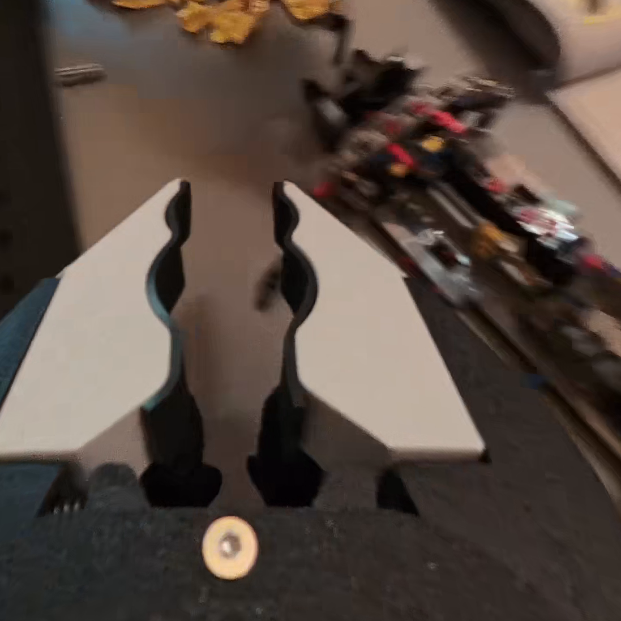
What depth does the camera see the partly built chassis at (460,190) at?
(A) 29.1 centimeters
(B) 20.5 centimeters
(C) 14.4 centimeters
(B)
How far is point (43,124) from the partly built chassis at (460,190)?
(A) 19.8 centimeters
(B) 11.0 centimeters
(A)
In this image, which is closer: point (539,17) or point (607,302)?
(A) point (607,302)
(B) point (539,17)
(A)
From where the camera stands, is point (43,124) or point (177,221) closer?
(A) point (43,124)
(B) point (177,221)
(B)
How much distance lies between point (122,4) and point (539,17), point to point?
(A) 5.9 centimeters
(B) 11.6 centimeters
(C) 22.6 centimeters
(C)
Let me know the depth of point (402,264).
(A) 42.9 centimeters
(B) 21.4 centimeters
(B)
What distance separates point (228,240) from the camera?
(A) 14.3 centimeters
(B) 6.8 centimeters
(C) 9.8 centimeters
(D) 20.7 centimeters
(D)
Check whether the distance from the camera to point (122,4) is below 50 centimeters.
(A) No
(B) Yes
(B)
